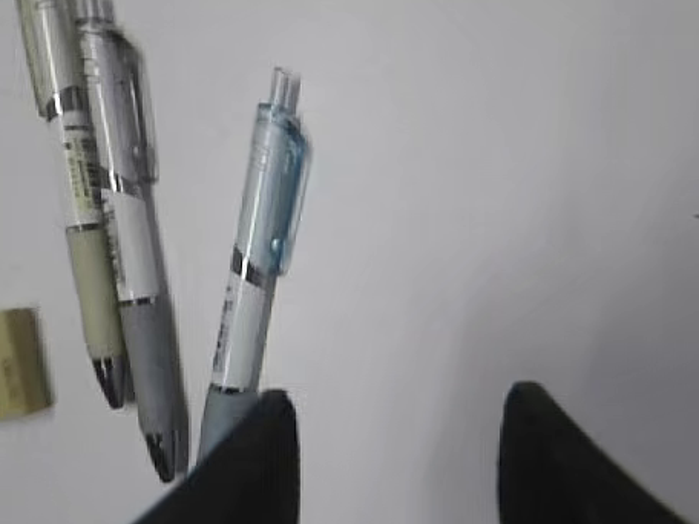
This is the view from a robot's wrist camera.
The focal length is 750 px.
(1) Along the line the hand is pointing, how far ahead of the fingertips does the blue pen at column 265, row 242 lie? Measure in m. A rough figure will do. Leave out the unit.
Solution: 0.10
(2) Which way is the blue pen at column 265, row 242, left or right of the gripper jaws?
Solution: left
